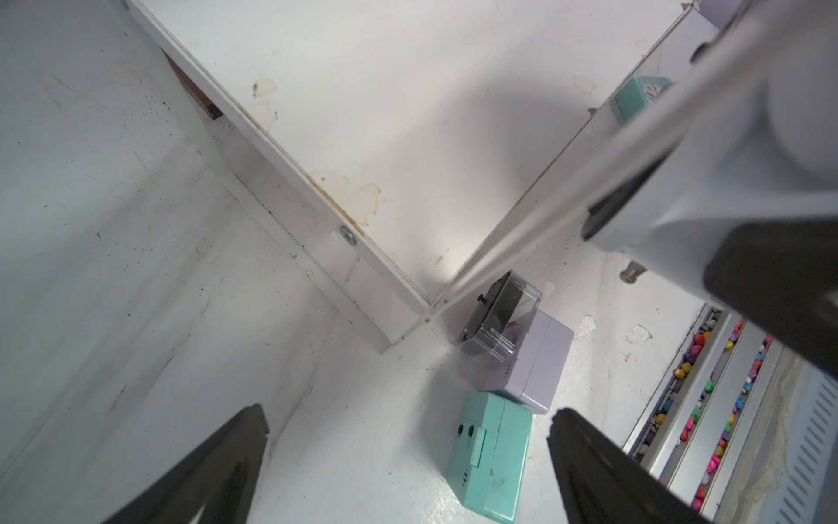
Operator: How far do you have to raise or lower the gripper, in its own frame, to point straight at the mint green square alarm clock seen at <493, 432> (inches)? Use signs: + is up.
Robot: -3.2
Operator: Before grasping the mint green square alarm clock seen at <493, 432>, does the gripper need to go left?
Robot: no
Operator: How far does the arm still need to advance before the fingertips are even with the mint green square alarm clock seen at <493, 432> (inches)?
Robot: 2.1
